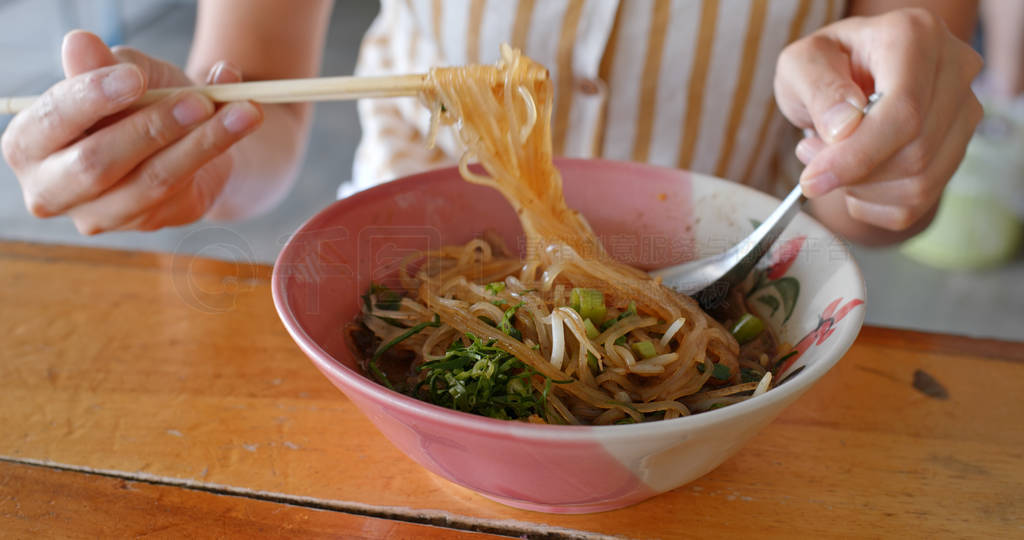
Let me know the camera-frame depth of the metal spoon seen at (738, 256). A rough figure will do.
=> 37 cm
